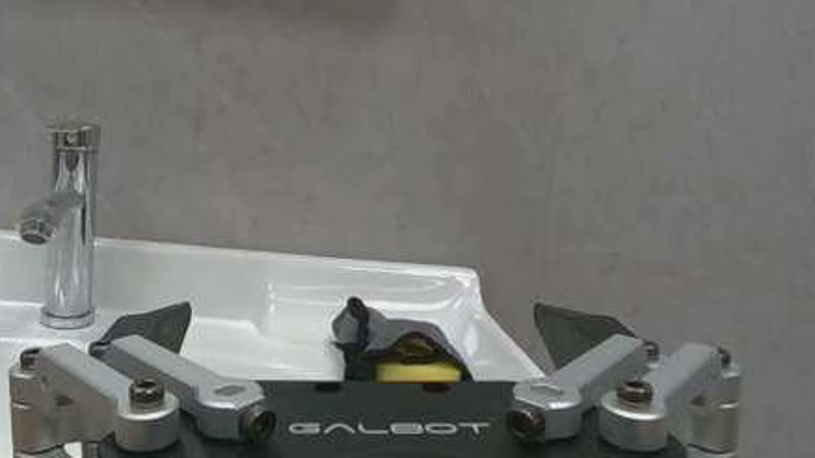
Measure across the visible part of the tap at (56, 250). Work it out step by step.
Real size: about 19.2 cm
Endpoints: (54, 326), (60, 123)
Size in pixels = sqrt((60 - 54)^2 + (326 - 123)^2) = 203 px
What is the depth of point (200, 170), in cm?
75.7
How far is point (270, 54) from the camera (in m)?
0.75
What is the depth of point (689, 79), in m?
0.77
